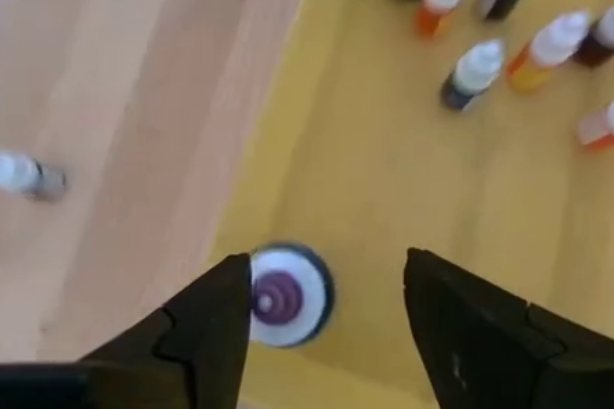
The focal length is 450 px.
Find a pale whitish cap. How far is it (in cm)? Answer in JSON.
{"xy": [7, 166], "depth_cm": 20.5}
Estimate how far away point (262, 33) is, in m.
0.25
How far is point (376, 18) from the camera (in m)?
0.25
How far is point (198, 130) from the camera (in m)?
0.25
